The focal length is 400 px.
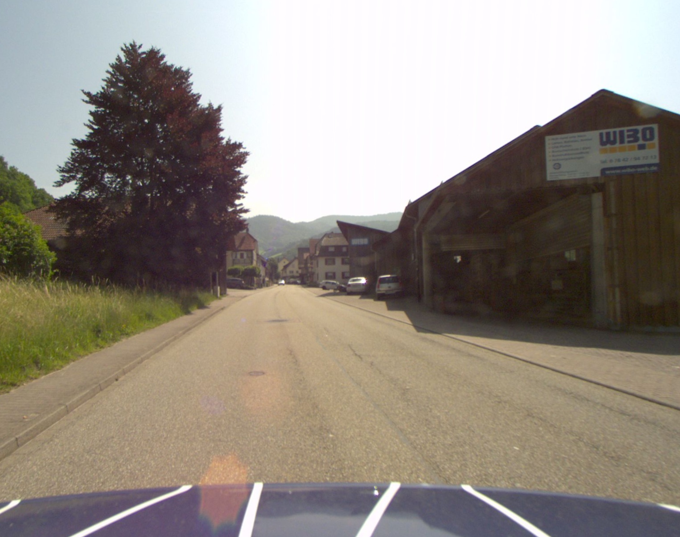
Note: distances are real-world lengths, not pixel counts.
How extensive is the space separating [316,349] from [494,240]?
17595mm

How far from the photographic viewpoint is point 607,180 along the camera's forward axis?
15.2 metres

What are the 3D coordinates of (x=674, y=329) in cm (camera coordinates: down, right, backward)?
(193, 997, -1486)

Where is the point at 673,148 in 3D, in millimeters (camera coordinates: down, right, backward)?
(-3663, 9924, -15046)

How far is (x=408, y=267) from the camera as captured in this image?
3202cm

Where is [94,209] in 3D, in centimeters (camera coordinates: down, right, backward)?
(-286, -1195, -1762)

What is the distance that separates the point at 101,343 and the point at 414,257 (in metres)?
22.3

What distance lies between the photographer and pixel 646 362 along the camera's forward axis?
925 cm

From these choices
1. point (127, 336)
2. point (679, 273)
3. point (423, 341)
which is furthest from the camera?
point (679, 273)

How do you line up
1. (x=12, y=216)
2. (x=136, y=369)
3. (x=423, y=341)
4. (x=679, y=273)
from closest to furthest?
(x=136, y=369)
(x=423, y=341)
(x=679, y=273)
(x=12, y=216)

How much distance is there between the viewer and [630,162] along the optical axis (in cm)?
1510

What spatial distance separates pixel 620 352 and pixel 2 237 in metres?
26.4

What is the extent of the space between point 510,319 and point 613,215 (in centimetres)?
709

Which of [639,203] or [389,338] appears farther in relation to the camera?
[639,203]

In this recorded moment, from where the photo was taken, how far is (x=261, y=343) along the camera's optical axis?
398 inches

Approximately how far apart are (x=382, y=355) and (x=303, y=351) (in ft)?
5.54

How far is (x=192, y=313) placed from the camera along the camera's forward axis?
17.2 meters

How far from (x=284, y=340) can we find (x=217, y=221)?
10.2 meters

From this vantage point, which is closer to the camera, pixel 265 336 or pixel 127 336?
pixel 127 336

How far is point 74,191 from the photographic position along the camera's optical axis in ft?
59.8

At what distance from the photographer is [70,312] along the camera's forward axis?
8247mm

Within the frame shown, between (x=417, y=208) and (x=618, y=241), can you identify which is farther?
(x=417, y=208)

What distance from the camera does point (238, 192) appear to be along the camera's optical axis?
74.6 ft
